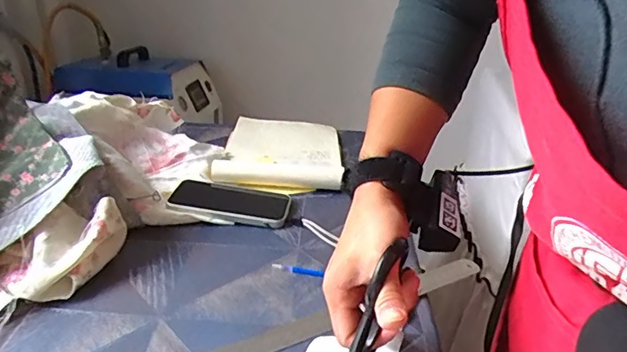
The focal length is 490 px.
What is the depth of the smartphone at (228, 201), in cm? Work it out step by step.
Edge pixels: (171, 194), (288, 214)
Actual size across the line of sight: about 15.7 cm
Size in pixels = sqrt((288 - 171)^2 + (214 - 194)^2) = 119 px
Depth = focal length * actual size / size in pixels = 490 * 15.7 / 119 = 64.6 cm
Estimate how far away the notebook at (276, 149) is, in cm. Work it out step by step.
Edge pixels: (211, 163), (342, 177)
Actual size across the line of sight: about 21.7 cm
Size in pixels = sqrt((342 - 211)^2 + (177 - 163)^2) = 132 px
Depth = focal length * actual size / size in pixels = 490 * 21.7 / 132 = 80.6 cm
